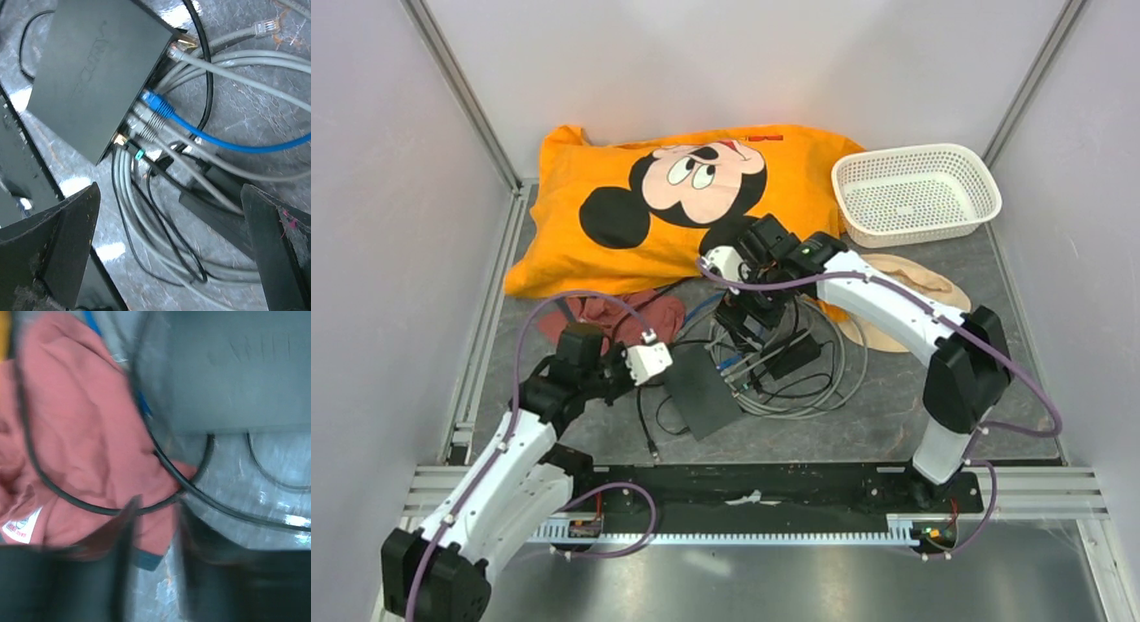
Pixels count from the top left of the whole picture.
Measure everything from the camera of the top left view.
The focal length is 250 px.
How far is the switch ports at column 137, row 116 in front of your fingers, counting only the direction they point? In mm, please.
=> Around 110mm to go.
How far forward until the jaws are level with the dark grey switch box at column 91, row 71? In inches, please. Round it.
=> 5in or so.
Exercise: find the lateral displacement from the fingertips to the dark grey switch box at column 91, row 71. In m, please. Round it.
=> Best guess: 0.07m left.
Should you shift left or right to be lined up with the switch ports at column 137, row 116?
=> Easy: left.
